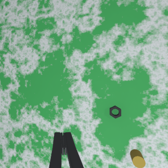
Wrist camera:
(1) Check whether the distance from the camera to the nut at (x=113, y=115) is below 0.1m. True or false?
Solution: False.
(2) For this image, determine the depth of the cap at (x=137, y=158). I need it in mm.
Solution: 266mm.
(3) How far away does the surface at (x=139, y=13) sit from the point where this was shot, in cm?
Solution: 28.4cm.
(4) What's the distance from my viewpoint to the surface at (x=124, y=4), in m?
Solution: 0.287m.
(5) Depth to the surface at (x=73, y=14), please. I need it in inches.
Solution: 11.8in.
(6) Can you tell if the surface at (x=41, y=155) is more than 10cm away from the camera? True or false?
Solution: True.
